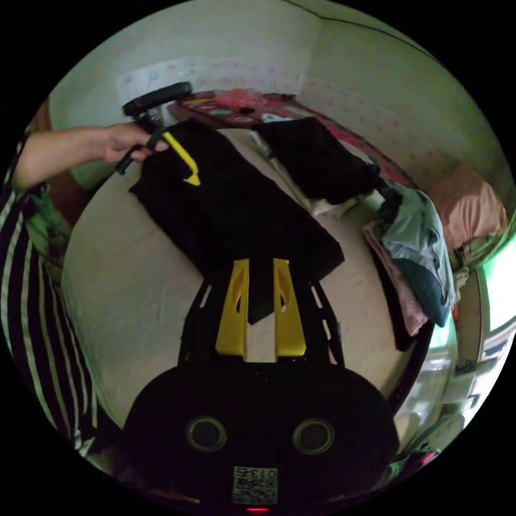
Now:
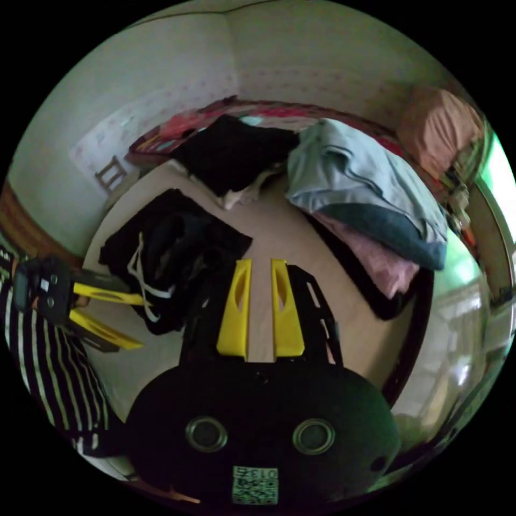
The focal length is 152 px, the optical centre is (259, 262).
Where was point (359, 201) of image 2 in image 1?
[426, 267]
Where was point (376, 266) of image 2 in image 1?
[409, 311]
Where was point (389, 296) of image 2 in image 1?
[411, 334]
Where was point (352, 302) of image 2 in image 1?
[387, 332]
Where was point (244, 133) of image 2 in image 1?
[343, 152]
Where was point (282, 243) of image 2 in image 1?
[354, 270]
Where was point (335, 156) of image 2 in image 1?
[429, 233]
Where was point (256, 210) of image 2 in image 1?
[336, 229]
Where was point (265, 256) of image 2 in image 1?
[342, 276]
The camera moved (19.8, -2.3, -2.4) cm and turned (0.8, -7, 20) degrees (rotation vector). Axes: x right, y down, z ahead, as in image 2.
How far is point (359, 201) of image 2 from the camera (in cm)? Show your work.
Match in image 1: (426, 267)
Lens distortion: too large to triangulate
Estimated depth ≈ 17.4 cm
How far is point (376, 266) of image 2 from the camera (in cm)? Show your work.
Match in image 1: (409, 311)
Lens distortion: too large to triangulate
Estimated depth ≈ 22.1 cm
